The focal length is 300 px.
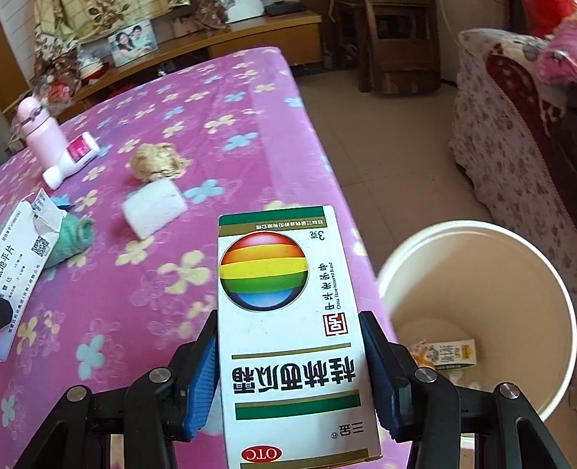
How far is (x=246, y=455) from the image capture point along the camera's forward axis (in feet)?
0.237

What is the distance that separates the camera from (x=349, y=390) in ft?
0.277

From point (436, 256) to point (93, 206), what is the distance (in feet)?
1.509

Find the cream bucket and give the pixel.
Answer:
[561,287]

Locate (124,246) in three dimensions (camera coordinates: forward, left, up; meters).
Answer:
(0.271, 0.169, -0.011)

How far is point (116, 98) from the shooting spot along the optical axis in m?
0.641

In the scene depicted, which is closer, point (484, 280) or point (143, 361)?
point (143, 361)

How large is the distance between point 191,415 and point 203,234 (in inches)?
8.26

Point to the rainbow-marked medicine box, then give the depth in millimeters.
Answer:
(291, 335), 95 millimeters

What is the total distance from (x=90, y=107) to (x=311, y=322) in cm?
165.4

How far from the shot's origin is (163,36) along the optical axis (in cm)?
127.3

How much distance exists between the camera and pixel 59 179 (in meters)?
0.384

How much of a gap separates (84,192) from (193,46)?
3.747 feet

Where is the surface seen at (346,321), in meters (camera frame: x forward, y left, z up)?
(0.098, -0.020, -0.030)

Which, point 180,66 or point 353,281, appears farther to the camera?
point 180,66

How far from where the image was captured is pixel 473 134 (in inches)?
27.62

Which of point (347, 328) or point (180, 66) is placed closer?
point (347, 328)

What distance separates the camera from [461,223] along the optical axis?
0.321 metres

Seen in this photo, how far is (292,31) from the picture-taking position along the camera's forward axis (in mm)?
1161
